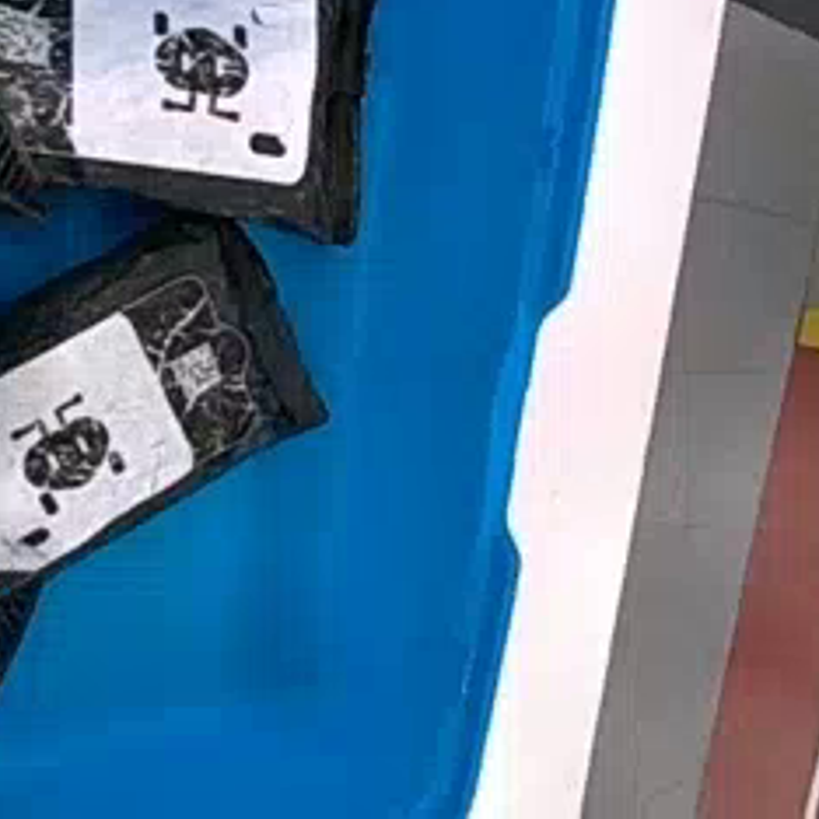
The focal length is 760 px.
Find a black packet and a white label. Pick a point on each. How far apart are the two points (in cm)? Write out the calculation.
Black packet: at (1, 446), depth ≈ 19.8 cm
White label: at (61, 446), depth ≈ 20.7 cm
Difference in the image plane ≈ 1.3 cm
Depth difference = 20.7 − 19.8 = 0.9 cm
Straight-line distance = √(difference in the image plane² + depth difference²) = √(1.3² + 0.9²) = 1.6 cm
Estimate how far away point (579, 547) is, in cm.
40.9
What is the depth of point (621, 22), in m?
0.335
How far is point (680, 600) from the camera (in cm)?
197.3
